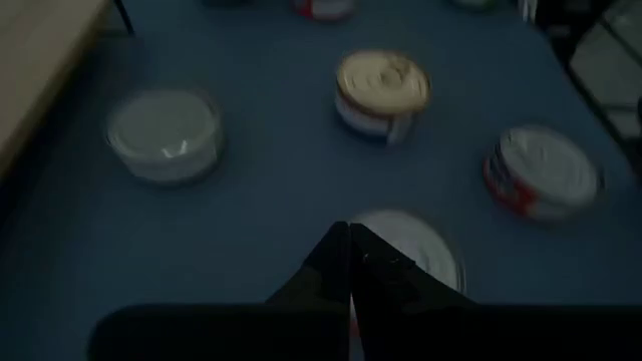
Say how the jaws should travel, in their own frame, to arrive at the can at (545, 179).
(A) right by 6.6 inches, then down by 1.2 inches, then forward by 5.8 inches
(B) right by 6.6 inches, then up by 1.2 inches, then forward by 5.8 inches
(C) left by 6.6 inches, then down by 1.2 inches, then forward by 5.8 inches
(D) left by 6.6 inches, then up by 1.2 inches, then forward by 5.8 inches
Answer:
A
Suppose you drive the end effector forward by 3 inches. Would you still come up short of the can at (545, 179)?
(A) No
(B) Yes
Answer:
B
